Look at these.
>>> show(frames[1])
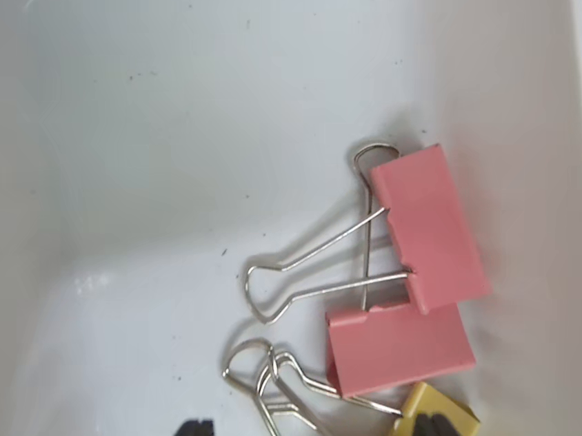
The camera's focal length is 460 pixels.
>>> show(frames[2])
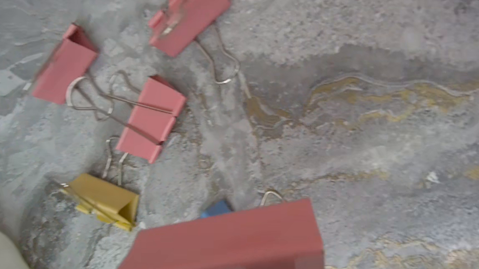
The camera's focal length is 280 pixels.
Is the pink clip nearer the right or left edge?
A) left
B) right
A) left
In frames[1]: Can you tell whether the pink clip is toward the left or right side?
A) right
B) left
A) right
